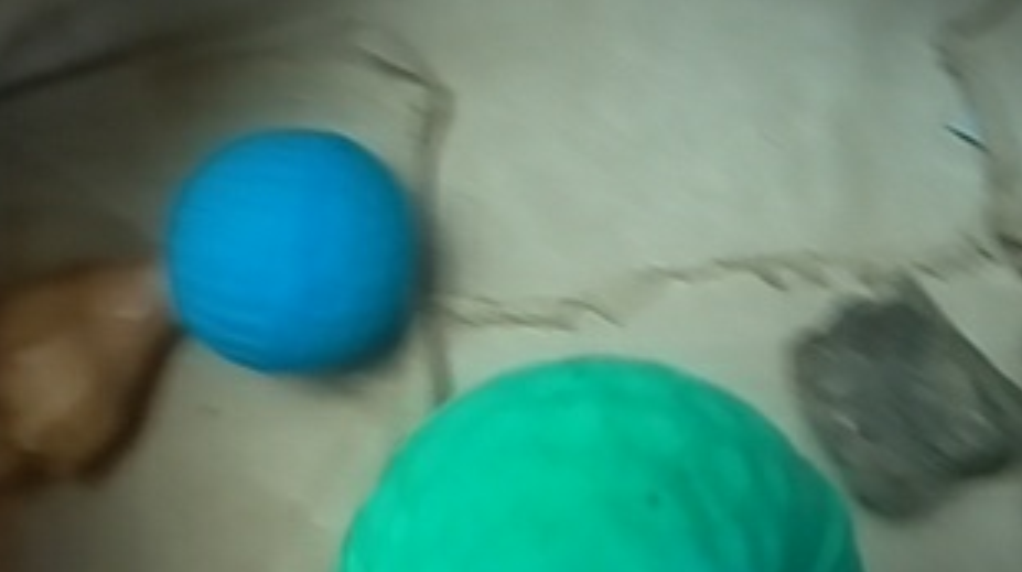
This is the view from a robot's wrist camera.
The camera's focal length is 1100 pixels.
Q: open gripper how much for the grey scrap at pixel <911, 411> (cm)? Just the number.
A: 3
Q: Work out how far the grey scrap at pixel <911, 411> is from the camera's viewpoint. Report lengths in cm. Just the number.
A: 17
